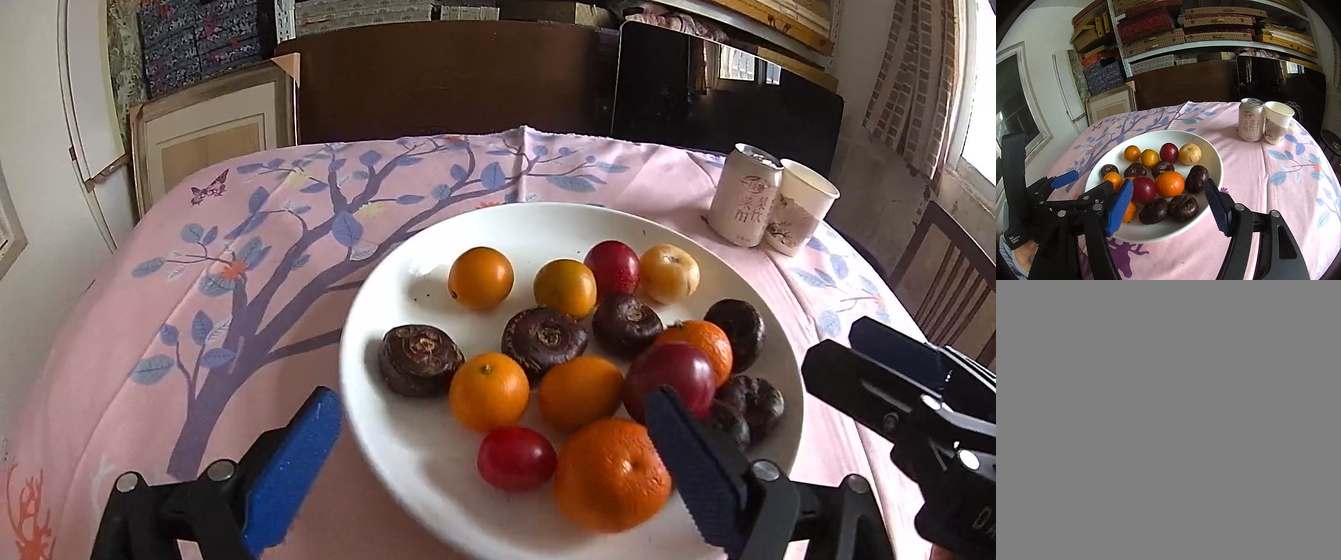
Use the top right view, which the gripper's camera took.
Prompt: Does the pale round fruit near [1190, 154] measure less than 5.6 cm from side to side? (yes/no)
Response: Yes

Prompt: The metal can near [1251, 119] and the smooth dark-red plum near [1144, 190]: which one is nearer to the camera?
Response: The smooth dark-red plum is nearer the lens.

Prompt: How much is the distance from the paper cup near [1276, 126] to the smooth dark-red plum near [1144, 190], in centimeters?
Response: 27.8 cm

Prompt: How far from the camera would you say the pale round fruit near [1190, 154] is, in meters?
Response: About 0.230 m.

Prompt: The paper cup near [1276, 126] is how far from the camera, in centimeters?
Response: 20.8 cm or so.

